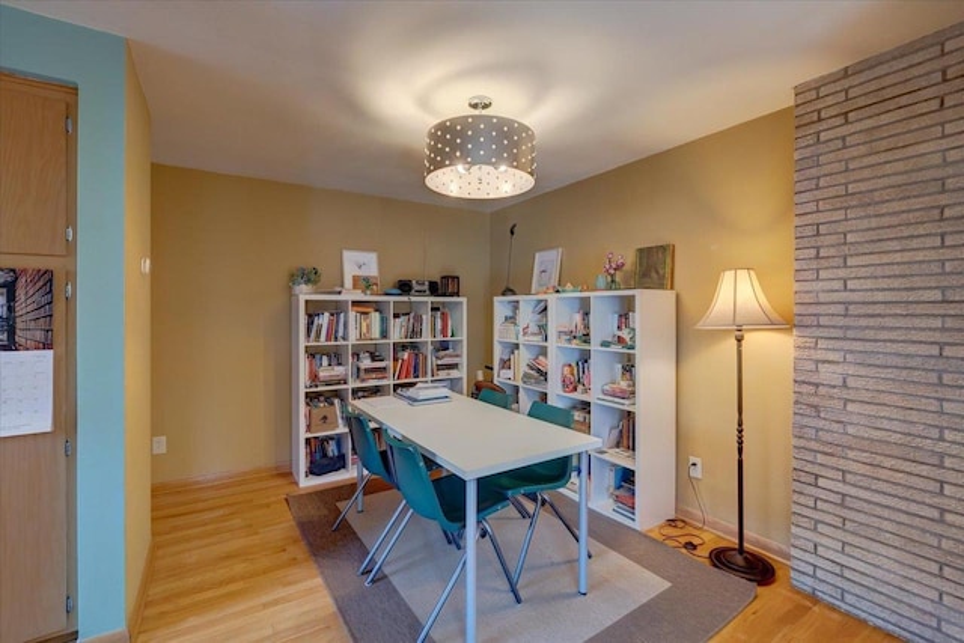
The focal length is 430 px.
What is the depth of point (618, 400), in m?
2.830
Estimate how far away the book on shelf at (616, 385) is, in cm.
288.5
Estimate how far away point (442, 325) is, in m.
4.023
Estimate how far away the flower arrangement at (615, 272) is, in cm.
313.7
